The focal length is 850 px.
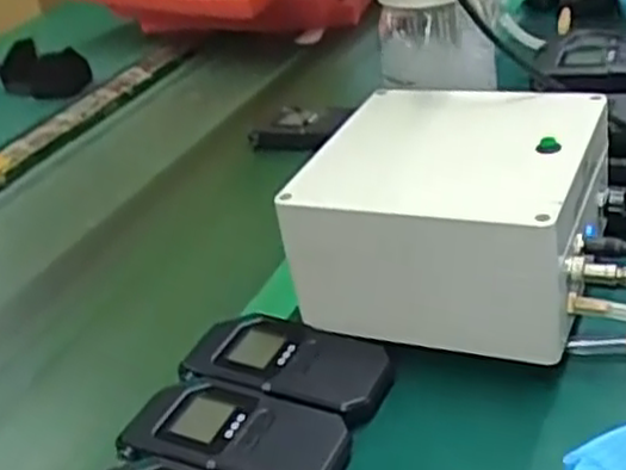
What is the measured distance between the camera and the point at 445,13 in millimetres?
576

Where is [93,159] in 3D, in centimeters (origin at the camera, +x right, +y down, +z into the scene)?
(-20.5, -7.1, 81.6)

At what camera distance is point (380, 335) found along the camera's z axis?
490 mm

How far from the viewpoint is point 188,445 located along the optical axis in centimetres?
44.6

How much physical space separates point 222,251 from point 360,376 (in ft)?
1.202

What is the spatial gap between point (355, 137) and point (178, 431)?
0.202 metres

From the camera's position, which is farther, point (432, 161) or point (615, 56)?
point (615, 56)

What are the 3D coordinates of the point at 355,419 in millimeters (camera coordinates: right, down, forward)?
(23, 100, 459)

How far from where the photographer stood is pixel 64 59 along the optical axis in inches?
38.00

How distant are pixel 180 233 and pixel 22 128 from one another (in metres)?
0.230

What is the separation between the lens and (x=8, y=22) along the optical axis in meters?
1.293

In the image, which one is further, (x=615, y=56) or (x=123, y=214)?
(x=123, y=214)

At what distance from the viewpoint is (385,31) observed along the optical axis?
62.1 cm

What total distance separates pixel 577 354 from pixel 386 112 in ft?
0.643

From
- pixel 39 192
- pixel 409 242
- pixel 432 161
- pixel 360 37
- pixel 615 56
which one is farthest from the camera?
pixel 360 37

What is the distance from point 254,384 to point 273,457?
57 millimetres

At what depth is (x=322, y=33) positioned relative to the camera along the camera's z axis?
1.040 metres

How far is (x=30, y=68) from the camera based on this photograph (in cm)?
98.1

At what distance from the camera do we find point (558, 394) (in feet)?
1.490

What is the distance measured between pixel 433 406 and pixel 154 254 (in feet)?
1.361

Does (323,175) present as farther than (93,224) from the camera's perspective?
No

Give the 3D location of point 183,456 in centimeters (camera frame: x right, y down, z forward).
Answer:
(-6.6, 11.3, 44.1)

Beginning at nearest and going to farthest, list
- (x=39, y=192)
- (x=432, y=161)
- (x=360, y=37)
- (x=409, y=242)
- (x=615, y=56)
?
(x=409, y=242), (x=432, y=161), (x=615, y=56), (x=39, y=192), (x=360, y=37)
